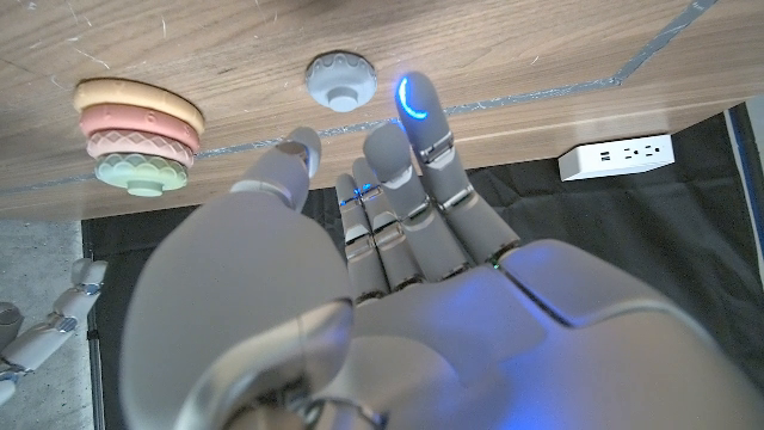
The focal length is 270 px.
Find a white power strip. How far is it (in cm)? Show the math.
Location: (635, 155)
Opposite edges: (614, 141), (618, 174)
Size in pixels = √((618 - 614)² + (174 - 141)²) = 33 px
True size ≈ 5.2 cm
Distance = focal length × true size / size in pixels = 270 × 5.2 / 33 = 42.5 cm
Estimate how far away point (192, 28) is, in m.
0.17
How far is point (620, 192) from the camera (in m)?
0.50
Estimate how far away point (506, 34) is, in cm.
20.1
